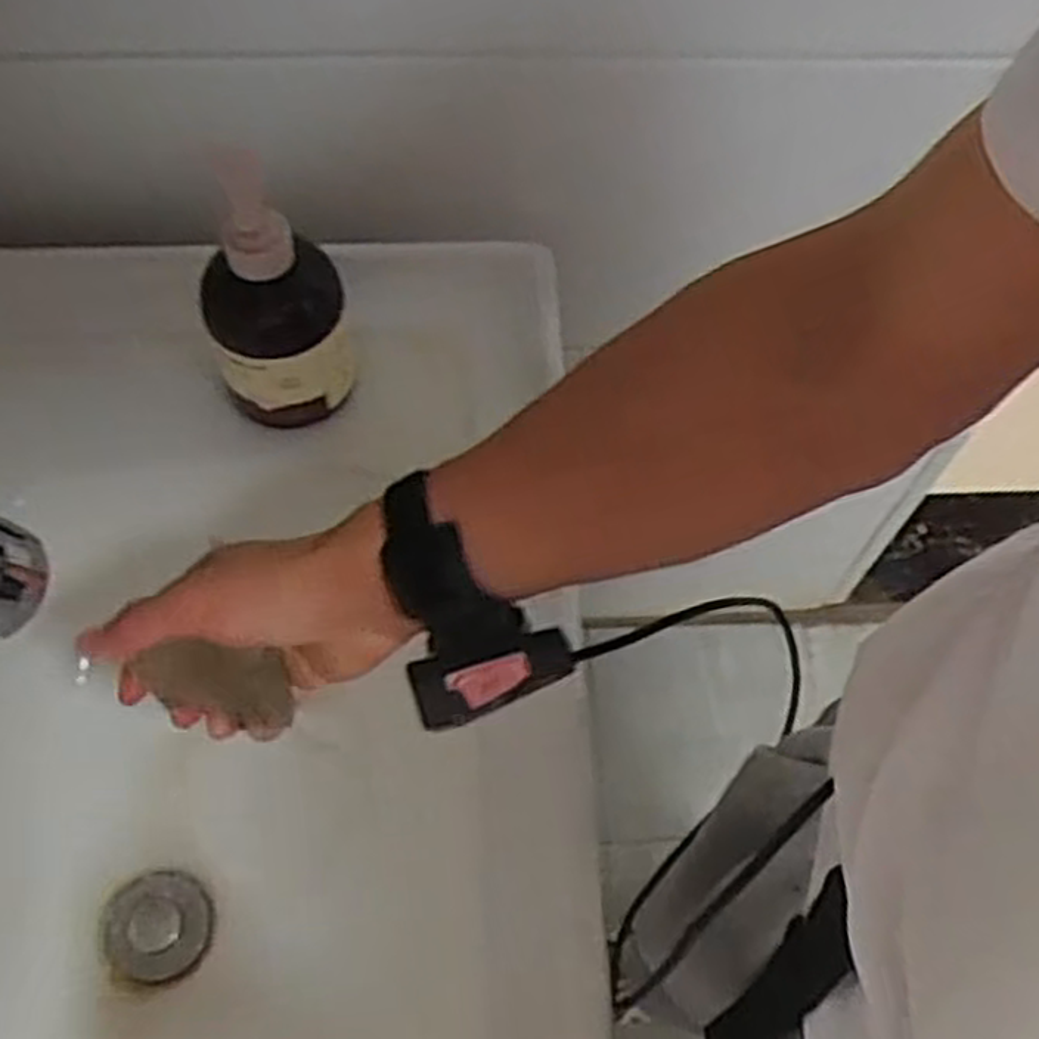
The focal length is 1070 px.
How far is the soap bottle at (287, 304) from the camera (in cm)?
60.8
